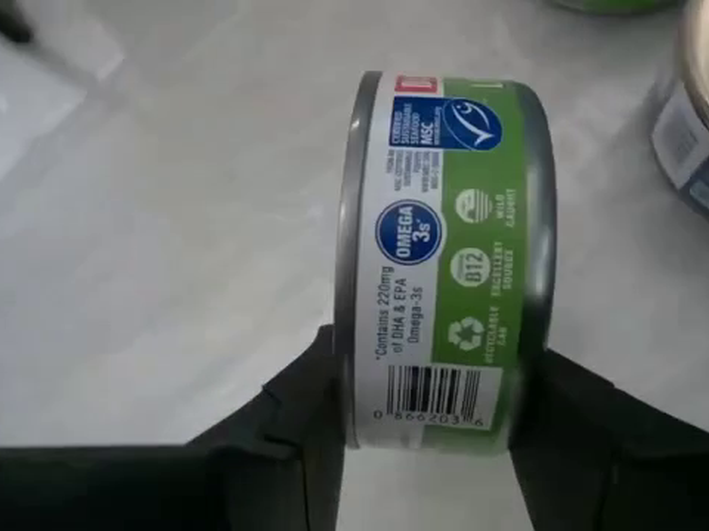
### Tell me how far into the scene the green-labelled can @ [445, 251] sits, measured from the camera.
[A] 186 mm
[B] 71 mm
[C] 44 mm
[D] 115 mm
B

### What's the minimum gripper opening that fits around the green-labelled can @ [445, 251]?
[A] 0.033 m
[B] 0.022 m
A

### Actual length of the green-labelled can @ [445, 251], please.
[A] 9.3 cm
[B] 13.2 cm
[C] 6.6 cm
C

